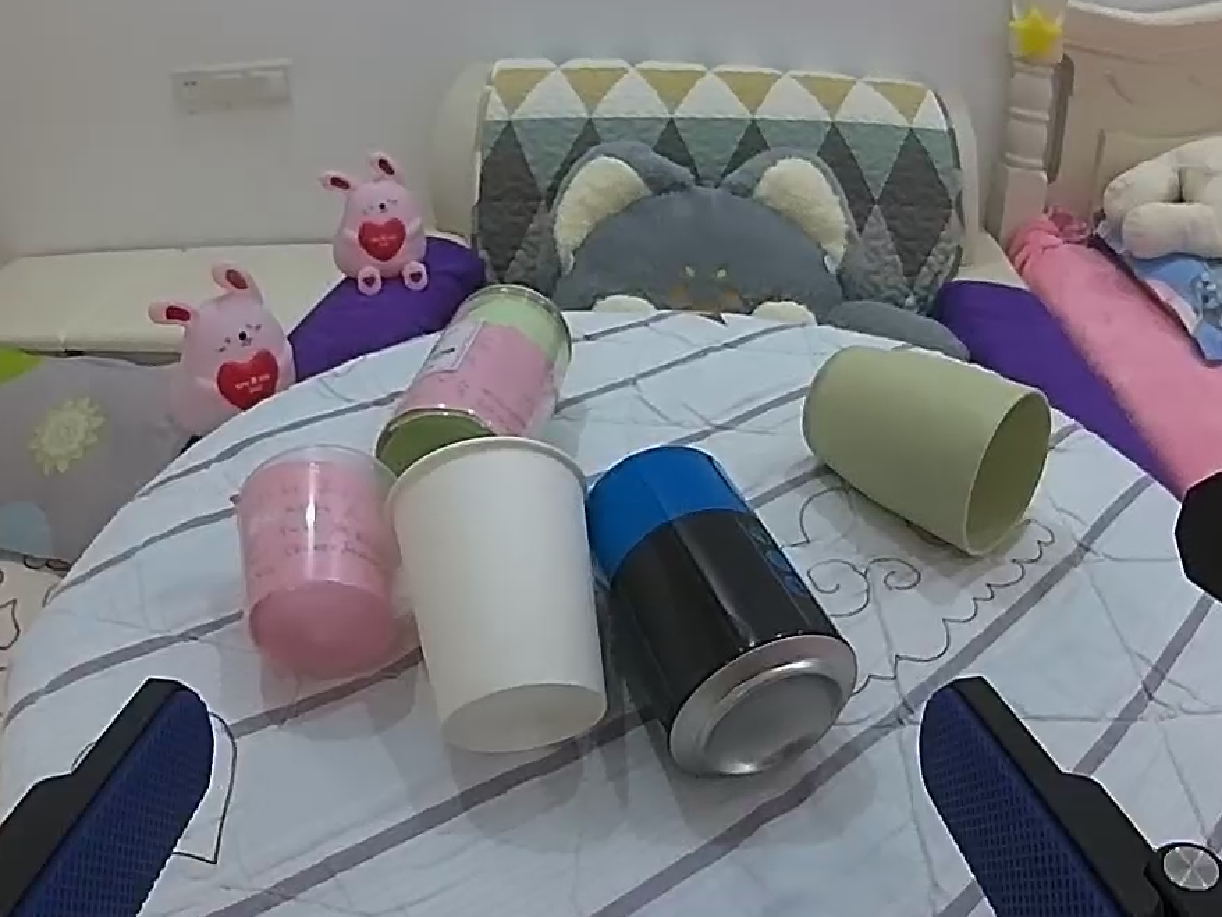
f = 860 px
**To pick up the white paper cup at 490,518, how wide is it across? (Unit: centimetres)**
5.9 centimetres

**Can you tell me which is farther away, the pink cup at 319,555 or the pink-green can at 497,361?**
the pink-green can

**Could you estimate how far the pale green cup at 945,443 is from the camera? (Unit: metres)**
0.334 metres

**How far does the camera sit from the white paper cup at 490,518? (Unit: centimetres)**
28.0 centimetres

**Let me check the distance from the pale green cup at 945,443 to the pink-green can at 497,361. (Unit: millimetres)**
203 millimetres

